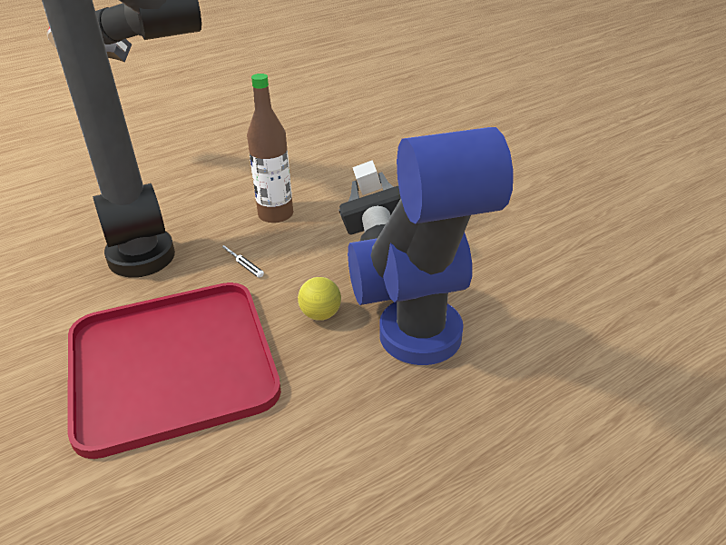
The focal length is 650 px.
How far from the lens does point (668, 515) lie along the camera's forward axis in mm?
826

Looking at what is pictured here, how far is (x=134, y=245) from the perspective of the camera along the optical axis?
3.964 ft

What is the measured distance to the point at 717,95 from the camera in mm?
1826

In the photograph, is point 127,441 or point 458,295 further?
point 458,295

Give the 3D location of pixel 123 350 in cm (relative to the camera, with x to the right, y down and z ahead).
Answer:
(-39.4, 12.8, 107.0)

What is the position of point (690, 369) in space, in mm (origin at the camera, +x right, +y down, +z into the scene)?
(515, 152, 1020)

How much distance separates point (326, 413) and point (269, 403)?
0.085 m

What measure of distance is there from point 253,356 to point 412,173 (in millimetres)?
447

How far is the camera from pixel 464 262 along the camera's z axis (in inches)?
37.28

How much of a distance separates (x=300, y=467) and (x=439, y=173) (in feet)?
1.455

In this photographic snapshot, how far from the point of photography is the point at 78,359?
1055 millimetres

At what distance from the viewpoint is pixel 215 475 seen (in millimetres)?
883

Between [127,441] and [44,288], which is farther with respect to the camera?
[44,288]

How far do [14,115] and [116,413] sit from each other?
3.970ft

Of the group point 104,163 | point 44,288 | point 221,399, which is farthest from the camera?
point 44,288

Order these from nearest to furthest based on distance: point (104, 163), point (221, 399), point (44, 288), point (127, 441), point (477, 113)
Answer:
point (127, 441) → point (221, 399) → point (104, 163) → point (44, 288) → point (477, 113)

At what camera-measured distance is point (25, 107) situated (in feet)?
6.035

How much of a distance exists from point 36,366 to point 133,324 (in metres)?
0.162

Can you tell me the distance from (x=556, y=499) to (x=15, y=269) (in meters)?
1.051

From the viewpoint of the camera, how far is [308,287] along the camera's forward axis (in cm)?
108.5

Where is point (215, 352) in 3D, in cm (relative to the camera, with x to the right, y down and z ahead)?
(-24.1, 13.1, 106.1)

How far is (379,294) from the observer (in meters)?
1.050

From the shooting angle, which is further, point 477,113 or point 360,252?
point 477,113
